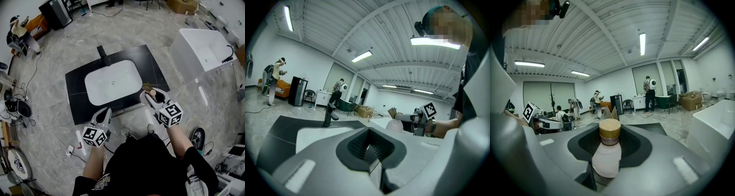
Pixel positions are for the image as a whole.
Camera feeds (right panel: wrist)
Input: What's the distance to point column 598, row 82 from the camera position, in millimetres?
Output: Point column 598, row 82 appears at a camera distance of 4275 millimetres.
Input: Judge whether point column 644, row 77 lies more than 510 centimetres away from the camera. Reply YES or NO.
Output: NO.
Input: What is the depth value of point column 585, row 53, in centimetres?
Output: The z-distance from the camera to point column 585, row 53 is 181.5 centimetres.
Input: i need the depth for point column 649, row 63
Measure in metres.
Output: Point column 649, row 63 sits 2.781 metres from the camera.
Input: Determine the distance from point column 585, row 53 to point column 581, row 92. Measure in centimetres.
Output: Measured point to point, point column 585, row 53 and point column 581, row 92 are 328.0 centimetres apart.
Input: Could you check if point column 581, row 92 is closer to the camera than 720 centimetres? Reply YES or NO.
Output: YES.
